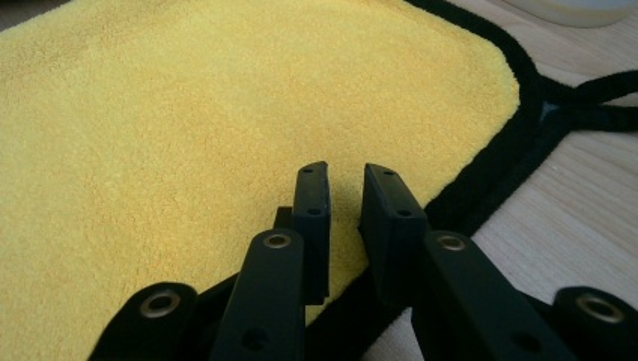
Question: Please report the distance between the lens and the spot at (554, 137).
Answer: roughly 130 mm

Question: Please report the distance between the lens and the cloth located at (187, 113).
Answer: roughly 136 mm

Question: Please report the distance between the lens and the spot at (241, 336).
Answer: roughly 47 mm

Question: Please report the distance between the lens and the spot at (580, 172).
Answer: roughly 122 mm

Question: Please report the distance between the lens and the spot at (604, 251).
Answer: roughly 108 mm

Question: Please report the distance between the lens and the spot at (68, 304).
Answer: roughly 93 mm

